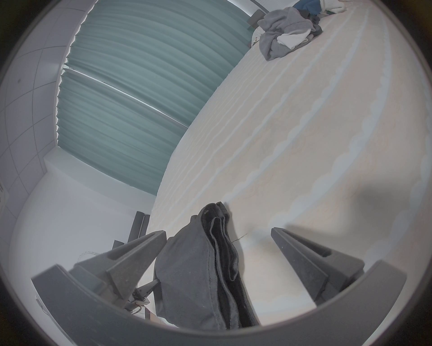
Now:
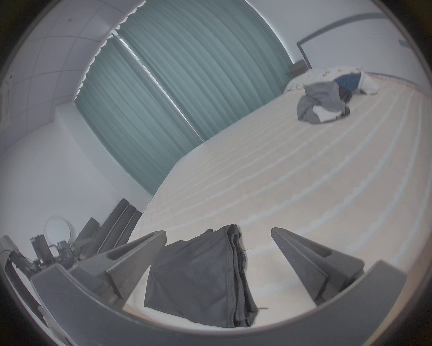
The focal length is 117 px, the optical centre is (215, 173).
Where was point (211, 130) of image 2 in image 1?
[191, 113]
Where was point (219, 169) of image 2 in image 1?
[197, 149]
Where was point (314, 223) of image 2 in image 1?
[319, 185]
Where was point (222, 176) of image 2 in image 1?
[199, 156]
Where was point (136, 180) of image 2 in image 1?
[143, 190]
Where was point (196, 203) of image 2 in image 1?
[180, 194]
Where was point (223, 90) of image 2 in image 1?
[188, 69]
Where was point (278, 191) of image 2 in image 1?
[254, 149]
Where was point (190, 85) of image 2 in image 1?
[154, 79]
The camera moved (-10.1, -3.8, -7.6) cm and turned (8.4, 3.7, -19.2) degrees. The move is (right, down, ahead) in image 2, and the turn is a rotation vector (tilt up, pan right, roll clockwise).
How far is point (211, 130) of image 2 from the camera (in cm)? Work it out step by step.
In image 1: (191, 113)
Lens distortion: small
Corrected for the turn = (191, 113) rotated by (-8.4, -3.7, 19.2) degrees = (202, 127)
Shift in x = 202 - 211 = -9 px, too small to triangulate
Estimated depth ≈ 158.5 cm
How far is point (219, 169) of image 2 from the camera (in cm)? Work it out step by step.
In image 1: (197, 149)
Lens distortion: small
Corrected for the turn = (197, 149) rotated by (-8.4, -3.7, 19.2) degrees = (196, 160)
Shift in x = 196 - 219 = -23 px
Pixels from centre = 196 - 215 = -19 px
Depth = (focal length × move right - pixels from centre × move ahead) / shift = (117 × (-10.1) - (-19) × (-7.6)) / (-23) = (-1181.7 - 144.4) / (-23) = -1326.1 / (-23) = 57.7 cm
